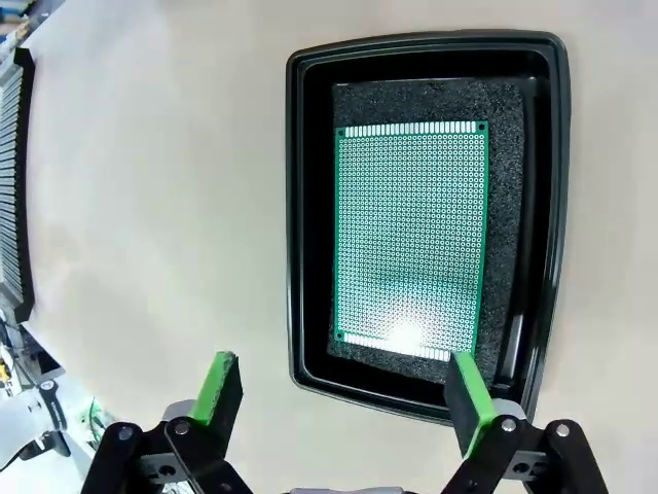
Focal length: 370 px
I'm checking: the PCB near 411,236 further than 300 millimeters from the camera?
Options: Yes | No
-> No
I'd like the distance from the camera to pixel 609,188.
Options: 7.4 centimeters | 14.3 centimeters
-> 14.3 centimeters
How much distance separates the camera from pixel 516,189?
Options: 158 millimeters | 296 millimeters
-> 158 millimeters
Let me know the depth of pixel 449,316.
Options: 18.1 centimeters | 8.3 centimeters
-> 18.1 centimeters
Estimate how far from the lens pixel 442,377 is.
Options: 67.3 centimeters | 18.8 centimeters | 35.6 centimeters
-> 18.8 centimeters
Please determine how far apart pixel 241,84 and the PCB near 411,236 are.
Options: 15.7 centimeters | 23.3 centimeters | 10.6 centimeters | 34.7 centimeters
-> 15.7 centimeters
